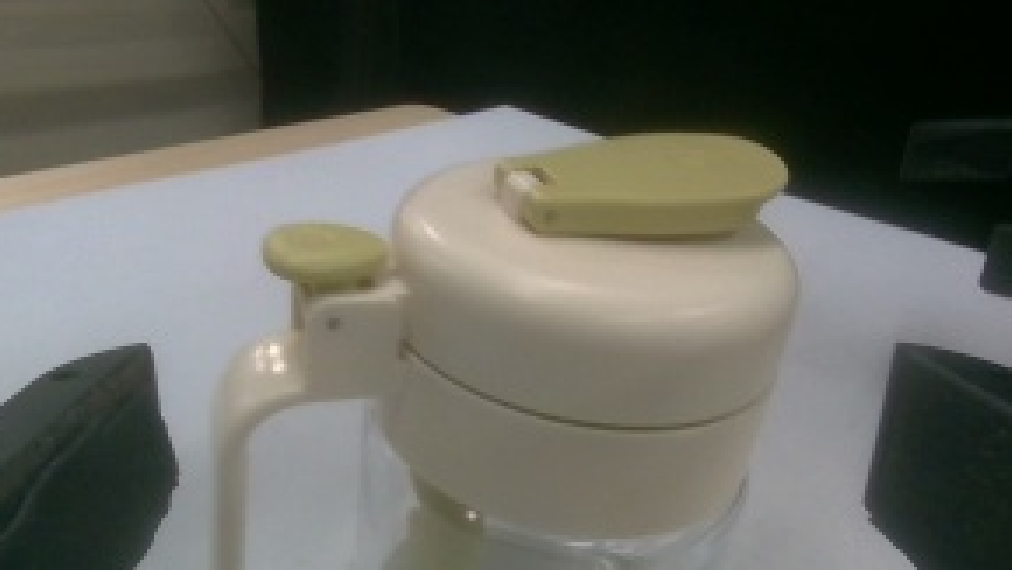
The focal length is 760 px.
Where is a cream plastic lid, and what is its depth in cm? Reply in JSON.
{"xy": [604, 319], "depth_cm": 11.7}
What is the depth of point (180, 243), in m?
0.371
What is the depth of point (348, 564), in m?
0.210
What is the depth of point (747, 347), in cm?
12.3
